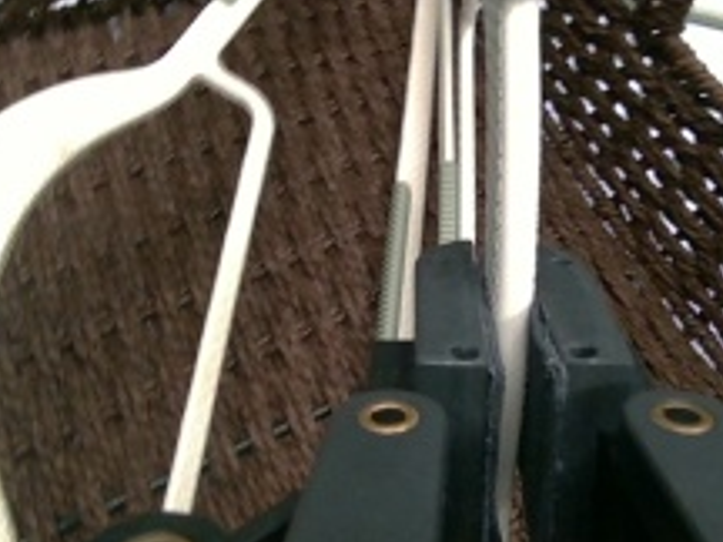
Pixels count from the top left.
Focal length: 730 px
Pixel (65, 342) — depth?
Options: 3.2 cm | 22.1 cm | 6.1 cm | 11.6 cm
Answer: 22.1 cm
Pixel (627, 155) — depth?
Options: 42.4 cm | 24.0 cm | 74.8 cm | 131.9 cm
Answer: 24.0 cm
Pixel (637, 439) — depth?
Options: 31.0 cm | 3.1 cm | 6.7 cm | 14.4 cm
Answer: 6.7 cm
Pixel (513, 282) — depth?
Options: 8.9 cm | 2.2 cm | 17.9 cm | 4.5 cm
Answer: 8.9 cm
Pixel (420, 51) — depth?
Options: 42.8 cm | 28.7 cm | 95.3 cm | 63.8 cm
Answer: 28.7 cm
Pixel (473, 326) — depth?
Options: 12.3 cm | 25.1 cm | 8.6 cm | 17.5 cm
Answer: 8.6 cm
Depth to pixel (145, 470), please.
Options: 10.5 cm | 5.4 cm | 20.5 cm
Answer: 20.5 cm
